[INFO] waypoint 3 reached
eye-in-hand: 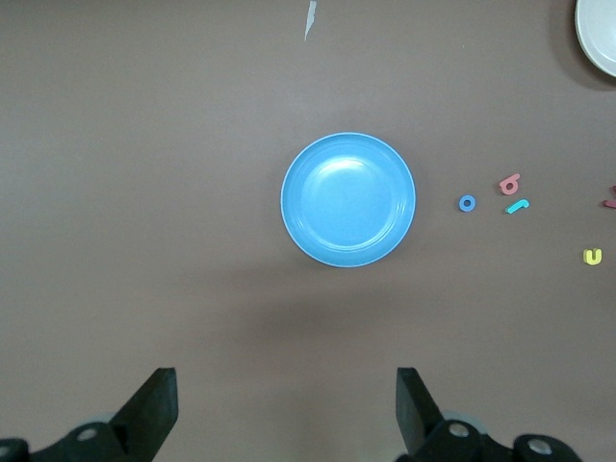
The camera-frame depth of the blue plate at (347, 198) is 56.5 cm.
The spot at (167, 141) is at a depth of 55.7 cm.
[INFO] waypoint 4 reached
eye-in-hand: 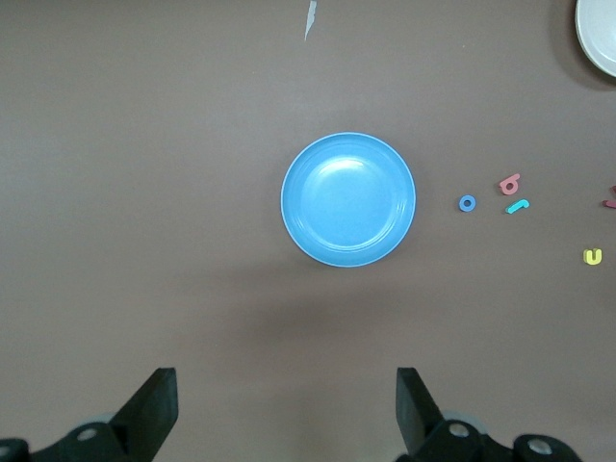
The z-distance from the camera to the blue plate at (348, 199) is 56.6 cm.
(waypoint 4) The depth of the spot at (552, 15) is 52.6 cm.
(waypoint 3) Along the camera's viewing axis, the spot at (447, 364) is 61.1 cm out.
